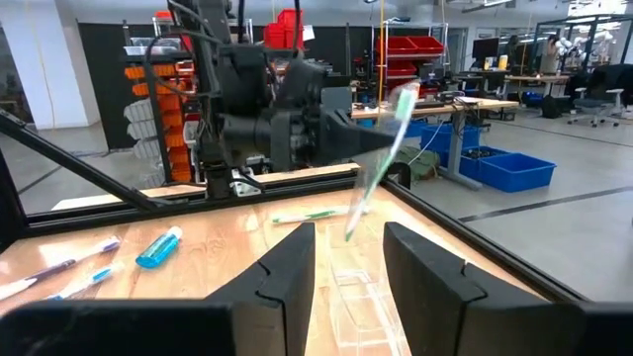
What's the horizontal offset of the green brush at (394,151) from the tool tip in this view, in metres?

Probably 0.070 m right.

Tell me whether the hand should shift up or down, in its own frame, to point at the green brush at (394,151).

The gripper should go down.

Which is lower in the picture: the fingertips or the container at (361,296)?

In the picture, the container at (361,296) appears lower than the fingertips.

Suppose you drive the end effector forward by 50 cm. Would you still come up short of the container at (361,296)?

No

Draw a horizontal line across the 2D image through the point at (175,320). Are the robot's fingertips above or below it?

In the 2D image, the robot's fingertips are above the point at (175,320).

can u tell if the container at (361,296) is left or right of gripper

Going by the photo, right.

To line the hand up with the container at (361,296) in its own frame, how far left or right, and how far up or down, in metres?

It's 0.045 m right and 0.227 m down in the gripper's frame.

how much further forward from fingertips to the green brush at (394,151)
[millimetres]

Approx. 233 mm.

